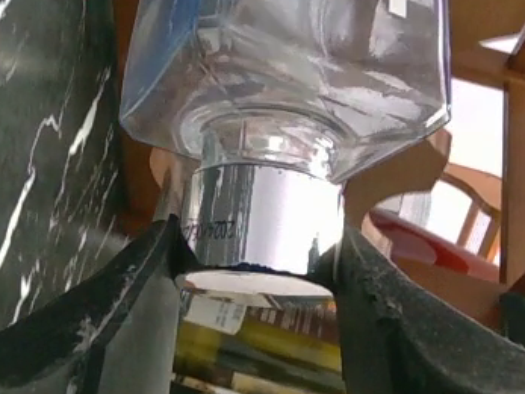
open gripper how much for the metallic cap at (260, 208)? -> 3.2 centimeters
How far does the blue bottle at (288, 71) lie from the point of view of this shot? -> 13.0 centimeters
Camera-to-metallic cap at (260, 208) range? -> 12.7 centimeters
